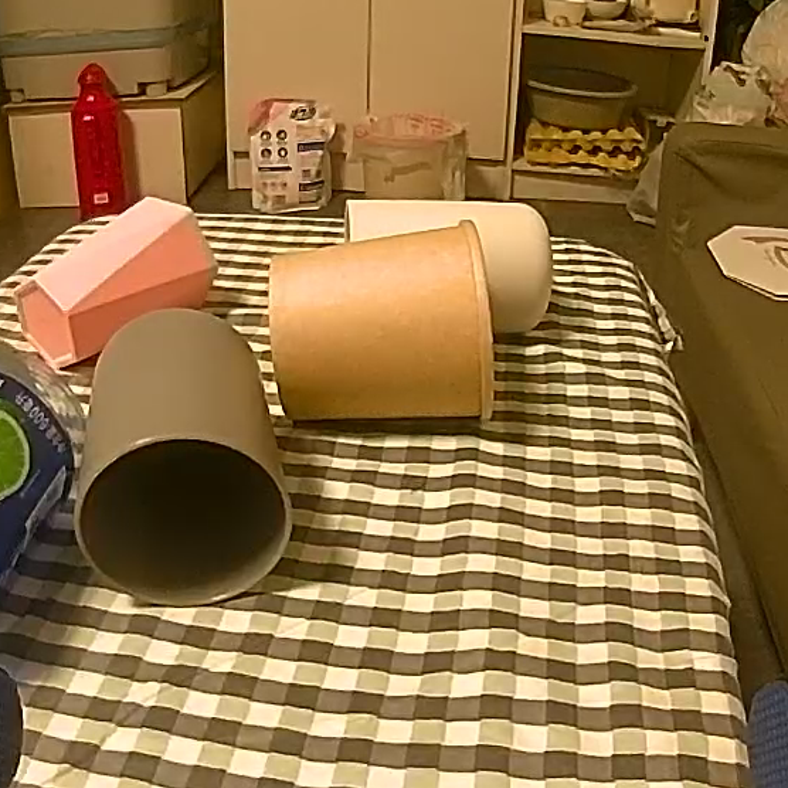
1. To avoid crossing, the arm entering from the image's right edge should take which object, the brown paper cup near (386, 325) or the grey cup near (180, 496)? Answer in JSON.
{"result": "the brown paper cup"}
2. If the grey cup near (180, 496) tows the brown paper cup near (386, 325) behind it, which way is the pair heading in the image, right or left? Answer in JSON.
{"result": "left"}
3. Cropping away the lower part of the picture bit by bit, which of the brown paper cup near (386, 325) or the grey cup near (180, 496) is the last to remain? Answer in JSON.
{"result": "the brown paper cup"}
